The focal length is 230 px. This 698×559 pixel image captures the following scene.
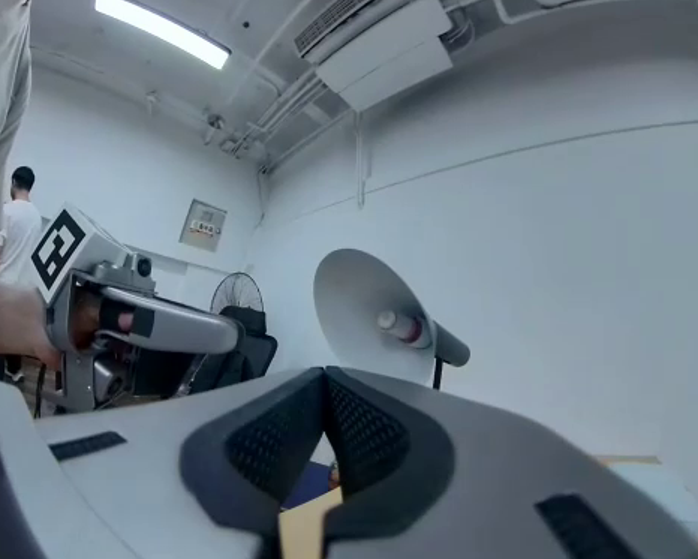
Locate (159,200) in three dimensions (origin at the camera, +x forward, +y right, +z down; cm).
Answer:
(192.3, -210.9, -85.1)

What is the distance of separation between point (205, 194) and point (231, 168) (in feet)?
1.714

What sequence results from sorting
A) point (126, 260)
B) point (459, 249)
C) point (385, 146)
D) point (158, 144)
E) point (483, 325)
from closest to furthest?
point (126, 260), point (483, 325), point (459, 249), point (385, 146), point (158, 144)

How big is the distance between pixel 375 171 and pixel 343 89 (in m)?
0.702

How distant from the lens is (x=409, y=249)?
1315mm

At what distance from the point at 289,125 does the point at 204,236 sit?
5.487 feet

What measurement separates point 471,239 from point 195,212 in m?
2.774

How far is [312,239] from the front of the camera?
1991mm

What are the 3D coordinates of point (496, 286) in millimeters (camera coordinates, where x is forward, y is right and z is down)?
(963, 684, 45)

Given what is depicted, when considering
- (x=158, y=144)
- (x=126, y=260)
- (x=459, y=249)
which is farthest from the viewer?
(x=158, y=144)

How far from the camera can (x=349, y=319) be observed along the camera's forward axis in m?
0.281

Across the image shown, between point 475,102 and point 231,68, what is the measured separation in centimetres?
209.1

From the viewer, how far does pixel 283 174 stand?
2.696 m

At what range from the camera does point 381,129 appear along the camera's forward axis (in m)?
1.684

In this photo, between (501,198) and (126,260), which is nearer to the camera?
(126,260)

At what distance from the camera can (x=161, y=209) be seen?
76.56 inches

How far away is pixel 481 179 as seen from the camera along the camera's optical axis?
1079mm

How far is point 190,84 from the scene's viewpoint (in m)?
1.490

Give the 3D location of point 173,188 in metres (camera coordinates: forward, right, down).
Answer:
(2.020, -2.020, -1.023)

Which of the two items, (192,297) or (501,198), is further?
(192,297)

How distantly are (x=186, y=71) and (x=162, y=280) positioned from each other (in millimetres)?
2254

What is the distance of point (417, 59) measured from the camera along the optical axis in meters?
1.067
